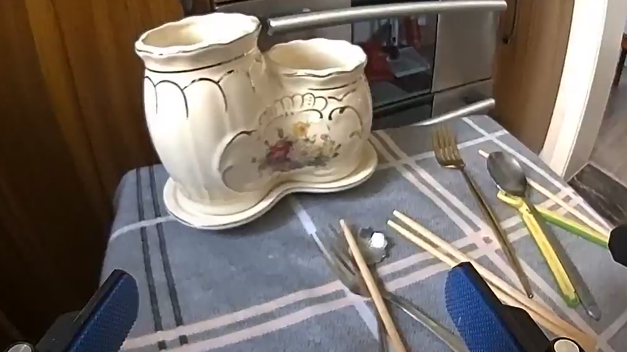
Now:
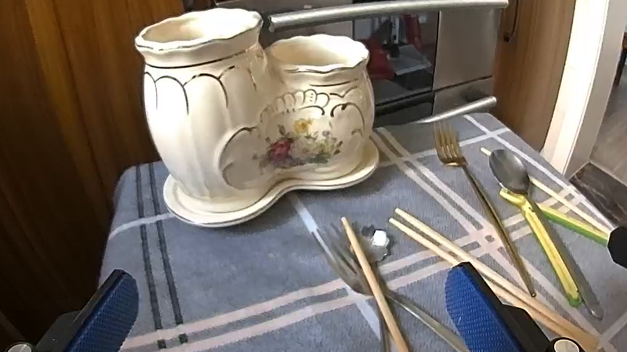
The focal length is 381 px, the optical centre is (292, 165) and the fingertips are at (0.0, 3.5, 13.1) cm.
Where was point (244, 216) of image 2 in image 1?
[243, 219]
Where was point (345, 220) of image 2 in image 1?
[343, 222]
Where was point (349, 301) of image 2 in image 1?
[347, 302]
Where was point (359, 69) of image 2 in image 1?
[357, 72]
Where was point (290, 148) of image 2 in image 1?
[289, 151]
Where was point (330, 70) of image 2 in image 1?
[328, 74]
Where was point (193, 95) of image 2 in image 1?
[192, 99]
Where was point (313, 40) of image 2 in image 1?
[312, 45]
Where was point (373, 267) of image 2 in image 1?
[371, 269]
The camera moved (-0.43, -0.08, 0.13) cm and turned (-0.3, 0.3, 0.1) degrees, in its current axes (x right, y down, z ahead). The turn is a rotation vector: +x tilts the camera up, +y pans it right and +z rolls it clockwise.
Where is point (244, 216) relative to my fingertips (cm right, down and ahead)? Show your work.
Same point in image 1: (243, 219)
Lens distortion: small
Without the rotation = (243, 219) rotated by (0.3, -0.3, -0.1) degrees = (241, 217)
Shift in x = 241 - 244 = -3 px, too small to triangulate
Estimated depth: about 27.0 cm
Right of the camera = (x - centre x) * depth / focal length = (244 - 292) * 27.0 / 381 = -3.4 cm
Down from the camera = (y - centre y) * depth / focal length = (216 - 165) * 27.0 / 381 = 3.6 cm
Offset = (right, down, depth) - fingertips = (-3.4, 3.6, 27.0) - (0.0, 3.5, 13.1) = (-3.4, 0.1, 13.9) cm
If I closed now, would that point be between the fingertips? no
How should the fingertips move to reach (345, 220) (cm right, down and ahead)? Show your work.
Same point in image 1: (343, 222)
Lens distortion: small
Without the rotation = (343, 222) rotated by (0.3, -0.3, -0.1) degrees = (341, 220)
Shift in x = 341 - 345 = -4 px, too small to triangulate
Estimated depth: about 28.0 cm
Right of the camera = (x - centre x) * depth / focal length = (345 - 292) * 28.0 / 381 = 3.9 cm
Down from the camera = (y - centre y) * depth / focal length = (220 - 165) * 28.0 / 381 = 4.0 cm
Offset = (right, down, depth) - fingertips = (3.9, 4.0, 28.0) - (0.0, 3.5, 13.1) = (3.9, 0.5, 14.9) cm
If I closed now, would that point be between the fingertips? no
